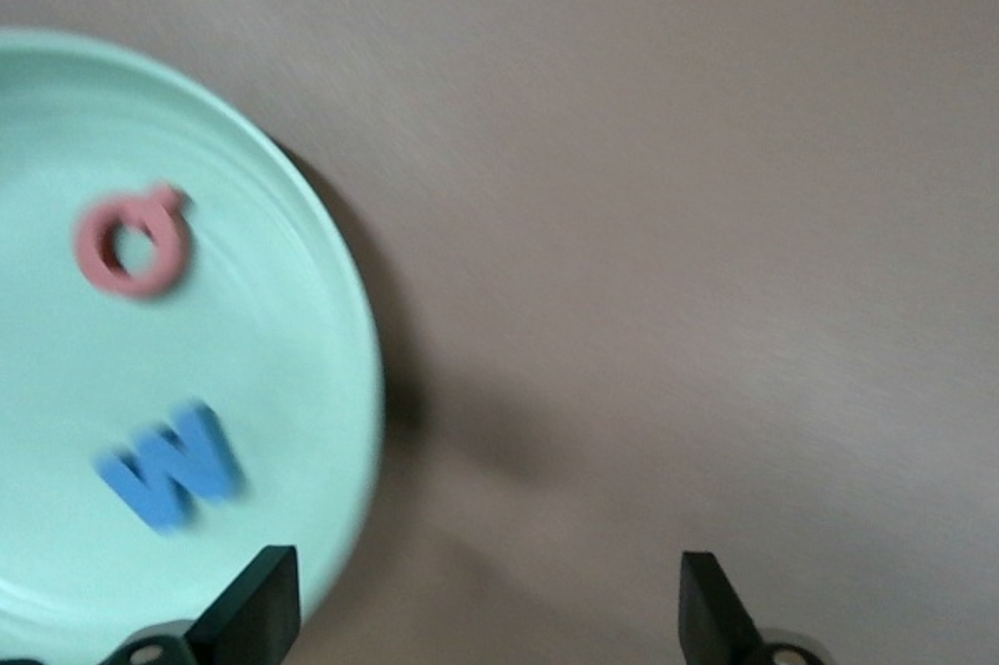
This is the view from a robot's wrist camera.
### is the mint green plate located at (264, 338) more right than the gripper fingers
no

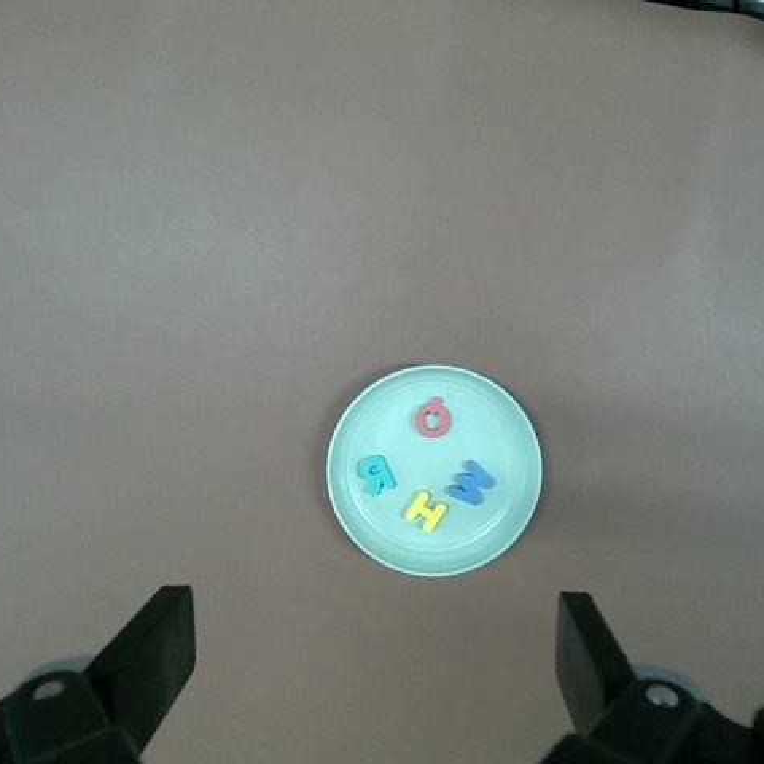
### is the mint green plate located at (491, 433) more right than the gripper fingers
yes

